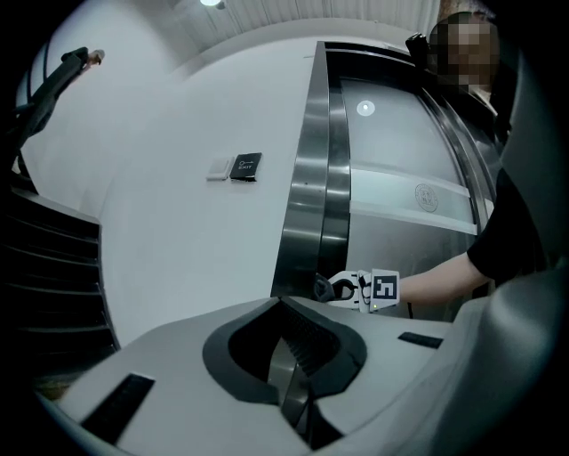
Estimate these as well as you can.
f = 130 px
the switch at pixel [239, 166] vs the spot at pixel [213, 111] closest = The switch at pixel [239, 166]
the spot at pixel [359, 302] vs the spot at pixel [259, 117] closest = The spot at pixel [359, 302]
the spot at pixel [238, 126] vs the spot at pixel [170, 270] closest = The spot at pixel [170, 270]
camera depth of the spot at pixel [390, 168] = 45 centimetres
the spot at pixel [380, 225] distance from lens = 42 centimetres
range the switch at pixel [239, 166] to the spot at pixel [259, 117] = 25 centimetres
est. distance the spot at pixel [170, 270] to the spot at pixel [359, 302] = 55 centimetres
